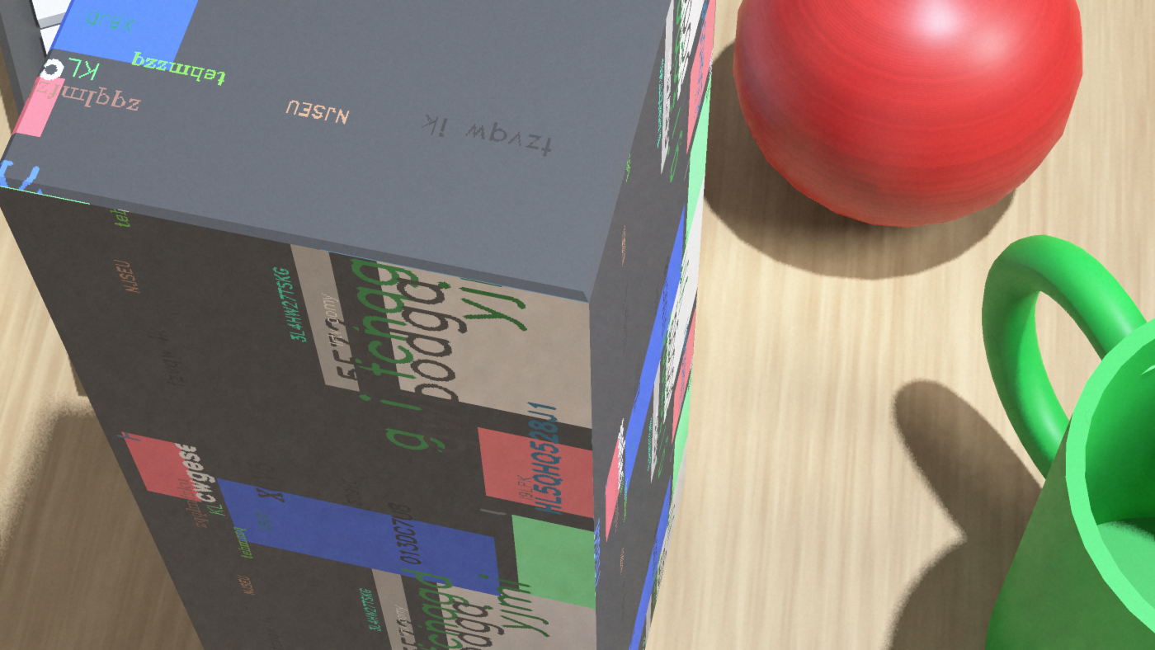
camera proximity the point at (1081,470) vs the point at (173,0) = the point at (173,0)
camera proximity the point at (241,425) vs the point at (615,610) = the point at (241,425)
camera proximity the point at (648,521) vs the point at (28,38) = the point at (648,521)
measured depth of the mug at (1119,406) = 36.7 cm
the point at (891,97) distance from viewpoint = 41.0 cm
